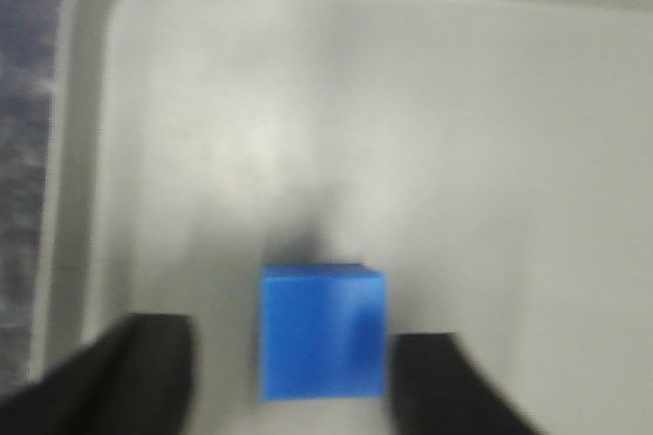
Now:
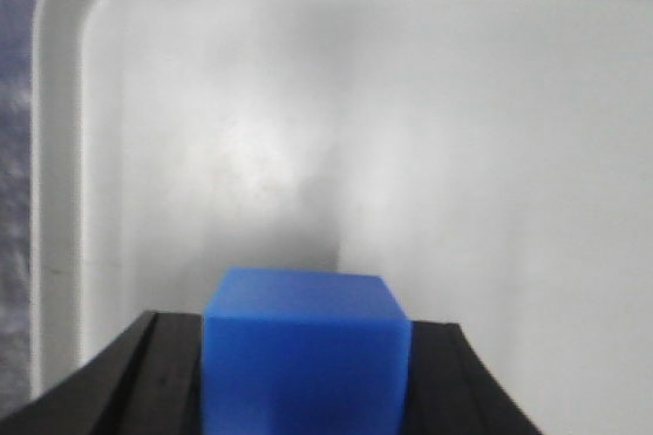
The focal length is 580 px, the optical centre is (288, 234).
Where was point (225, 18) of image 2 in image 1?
[255, 16]
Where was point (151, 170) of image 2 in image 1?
[171, 166]
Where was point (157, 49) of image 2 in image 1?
[184, 44]
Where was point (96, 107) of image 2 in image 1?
[118, 98]
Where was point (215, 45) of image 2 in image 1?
[243, 43]
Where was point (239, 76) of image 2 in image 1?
[266, 76]
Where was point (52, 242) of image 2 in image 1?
[62, 234]
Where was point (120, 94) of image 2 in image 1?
[143, 86]
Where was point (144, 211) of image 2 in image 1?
[161, 207]
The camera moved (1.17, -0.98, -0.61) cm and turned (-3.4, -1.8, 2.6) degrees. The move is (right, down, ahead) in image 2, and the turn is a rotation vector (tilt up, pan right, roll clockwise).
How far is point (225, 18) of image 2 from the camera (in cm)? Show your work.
Match in image 1: (255, 16)
Lens distortion: small
Without the rotation = (255, 16) rotated by (3.4, 1.8, -2.6) degrees = (262, -22)
Shift in y = -22 - 18 = -40 px
Pixels from centre = -22 - 234 = -256 px
Depth = (focal length × move down - pixels from centre × move ahead) / shift = (580 × (-0.98) - (-256) × (-0.61)) / (-40) = (-568.4 - 156.16) / (-40) = -724.56 / (-40) = 18.1 cm
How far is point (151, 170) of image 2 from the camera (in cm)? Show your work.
Match in image 1: (171, 166)
Lens distortion: small
Without the rotation = (171, 166) rotated by (3.4, 1.8, -2.6) degrees = (185, 136)
Shift in x = 185 - 151 = 34 px
Pixels from centre = 185 - 288 = -103 px
Depth = (focal length × move right - pixels from centre × move ahead) / shift = (580 × 1.17 - (-103) × (-0.61)) / 34 = (678.6 - 62.83) / 34 = 615.77 / 34 = 18.1 cm
